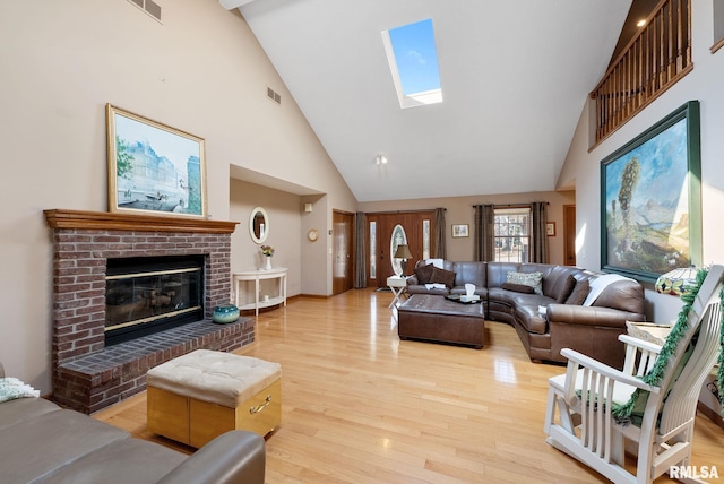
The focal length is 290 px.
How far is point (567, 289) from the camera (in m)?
3.677
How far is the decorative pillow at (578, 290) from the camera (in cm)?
323.0
